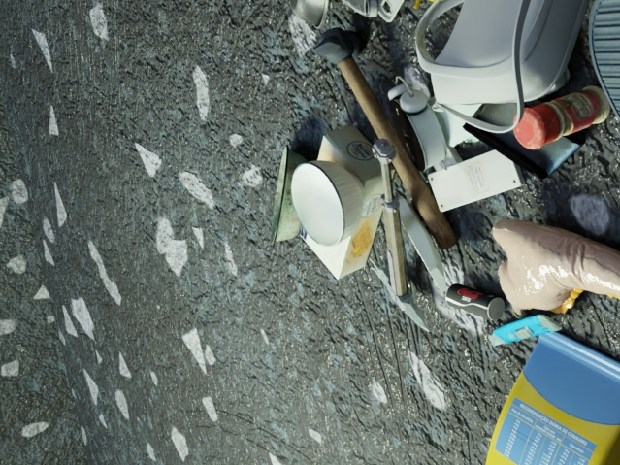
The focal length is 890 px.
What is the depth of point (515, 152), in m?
0.955
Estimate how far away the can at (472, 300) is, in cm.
114.6
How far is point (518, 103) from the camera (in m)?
0.973
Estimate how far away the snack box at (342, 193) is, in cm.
129.5
